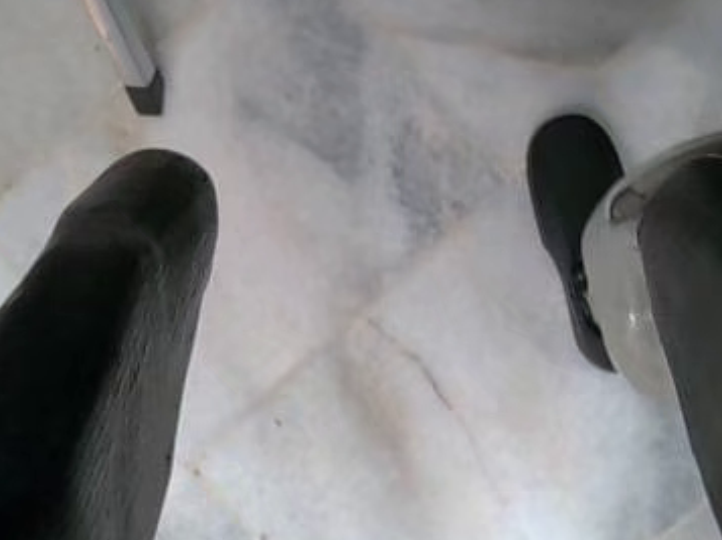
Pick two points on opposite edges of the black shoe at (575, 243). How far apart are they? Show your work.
Physical size ≈ 16.4 cm
Edges: (575, 116), (575, 338)
Apparent size = 338 - 116 = 222 px
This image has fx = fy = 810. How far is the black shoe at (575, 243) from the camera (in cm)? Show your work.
Depth = focal length * physical size / apparent size = 810 * 16.4 / 222 = 59.8 cm
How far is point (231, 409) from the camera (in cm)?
64.5
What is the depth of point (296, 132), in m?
0.62
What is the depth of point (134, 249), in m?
0.08
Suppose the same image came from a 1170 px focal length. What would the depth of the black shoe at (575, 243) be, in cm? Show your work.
Depth = focal length * physical size / apparent size = 1170 * 16.4 / 222 = 86.4 cm
